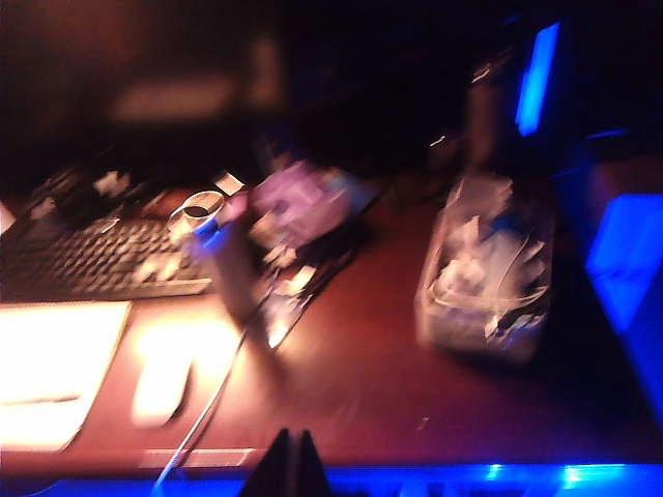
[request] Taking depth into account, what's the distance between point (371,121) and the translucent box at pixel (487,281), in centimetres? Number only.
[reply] 55.3
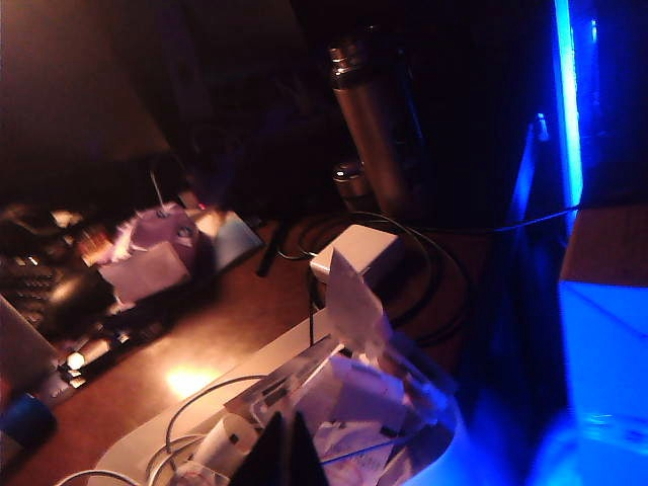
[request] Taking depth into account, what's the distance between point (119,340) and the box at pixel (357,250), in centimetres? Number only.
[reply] 32.0
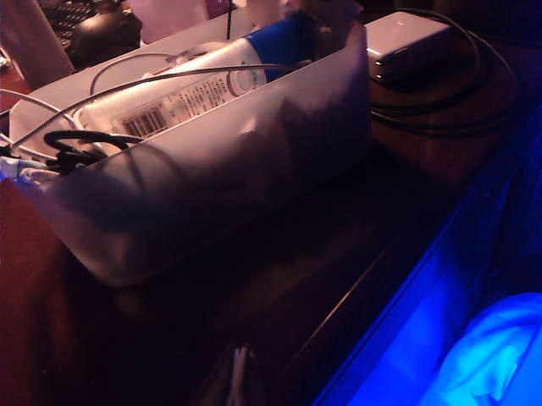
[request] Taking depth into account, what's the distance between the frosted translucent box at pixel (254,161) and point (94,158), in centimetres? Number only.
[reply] 8.6
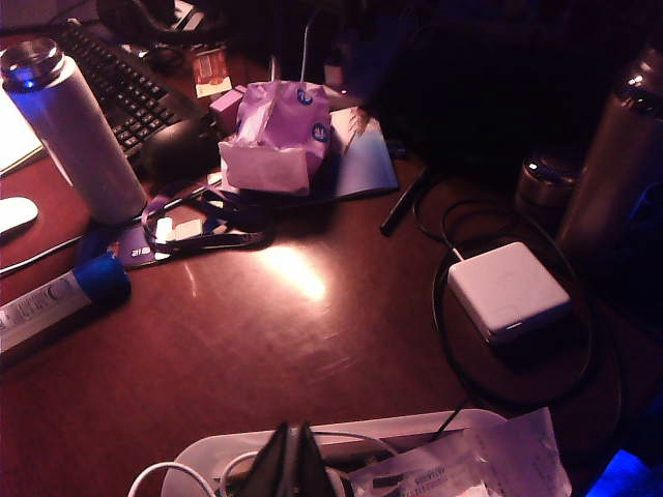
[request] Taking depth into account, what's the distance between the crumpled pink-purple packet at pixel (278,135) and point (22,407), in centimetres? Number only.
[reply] 35.4
